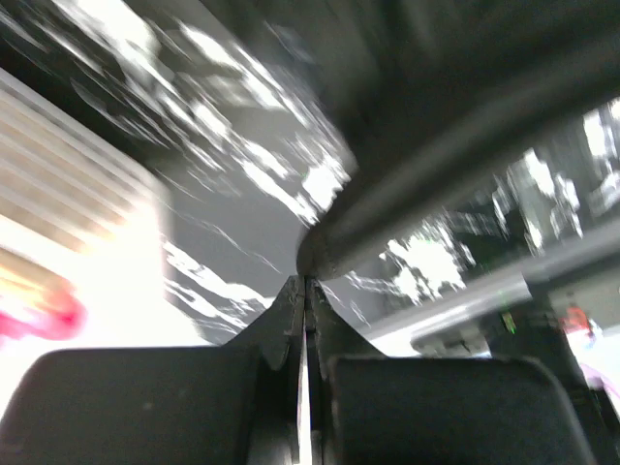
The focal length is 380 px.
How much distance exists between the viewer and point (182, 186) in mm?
243

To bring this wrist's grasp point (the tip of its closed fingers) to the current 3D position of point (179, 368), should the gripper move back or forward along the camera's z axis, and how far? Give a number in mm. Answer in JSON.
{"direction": "back", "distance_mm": 117}

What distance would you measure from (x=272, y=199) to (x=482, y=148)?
136 millimetres

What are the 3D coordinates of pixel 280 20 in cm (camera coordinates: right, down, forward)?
(-1.4, -9.7, 16.8)

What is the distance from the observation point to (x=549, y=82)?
155mm

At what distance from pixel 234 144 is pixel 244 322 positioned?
0.679ft

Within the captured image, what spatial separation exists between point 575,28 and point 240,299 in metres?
0.292

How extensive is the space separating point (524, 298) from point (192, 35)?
318mm

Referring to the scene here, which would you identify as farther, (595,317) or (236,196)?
(595,317)

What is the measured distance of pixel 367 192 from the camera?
166 millimetres

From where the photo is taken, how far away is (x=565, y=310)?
324 millimetres

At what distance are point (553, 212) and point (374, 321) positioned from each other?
0.589ft

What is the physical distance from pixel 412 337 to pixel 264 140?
0.263 metres

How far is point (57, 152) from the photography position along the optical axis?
0.173 m

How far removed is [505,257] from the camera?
0.932 feet

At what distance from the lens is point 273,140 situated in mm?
216

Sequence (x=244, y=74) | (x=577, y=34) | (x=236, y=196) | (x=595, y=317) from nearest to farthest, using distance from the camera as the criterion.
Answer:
1. (x=577, y=34)
2. (x=244, y=74)
3. (x=236, y=196)
4. (x=595, y=317)

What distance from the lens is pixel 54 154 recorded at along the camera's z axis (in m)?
0.170

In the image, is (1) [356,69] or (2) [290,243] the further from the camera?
(2) [290,243]

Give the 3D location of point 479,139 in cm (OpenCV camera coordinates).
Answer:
(6.8, -3.9, 15.3)

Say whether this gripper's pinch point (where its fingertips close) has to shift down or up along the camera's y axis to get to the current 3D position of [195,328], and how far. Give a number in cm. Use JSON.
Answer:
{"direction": "down", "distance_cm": 7.6}

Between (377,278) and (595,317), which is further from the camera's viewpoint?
(595,317)

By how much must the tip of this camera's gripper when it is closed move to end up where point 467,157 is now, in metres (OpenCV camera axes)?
(0.065, -0.051, 0.004)

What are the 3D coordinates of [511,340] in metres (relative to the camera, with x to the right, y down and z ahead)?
(0.178, 0.092, 0.331)

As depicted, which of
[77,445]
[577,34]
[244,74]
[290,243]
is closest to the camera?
[77,445]

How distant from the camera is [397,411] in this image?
30 mm

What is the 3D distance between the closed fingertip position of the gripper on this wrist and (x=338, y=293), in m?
0.182
